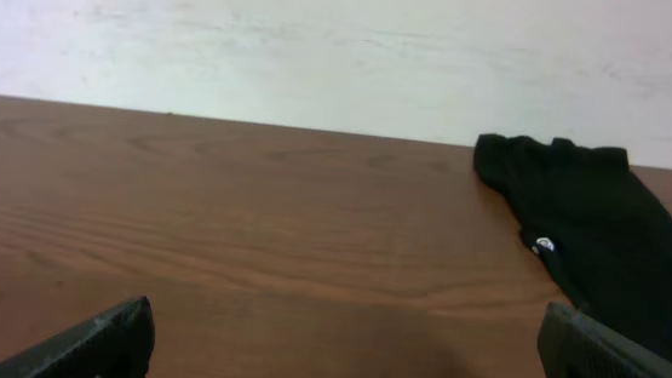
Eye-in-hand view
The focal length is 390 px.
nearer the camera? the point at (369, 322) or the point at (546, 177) the point at (369, 322)
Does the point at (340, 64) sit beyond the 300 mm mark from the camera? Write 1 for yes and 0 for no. 1
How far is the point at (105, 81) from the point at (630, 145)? 802 mm
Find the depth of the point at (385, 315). 313 mm
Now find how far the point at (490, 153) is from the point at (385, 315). 331 mm
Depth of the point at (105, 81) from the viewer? 612 mm
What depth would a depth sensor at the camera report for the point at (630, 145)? 569 mm
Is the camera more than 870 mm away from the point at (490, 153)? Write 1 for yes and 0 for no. 0
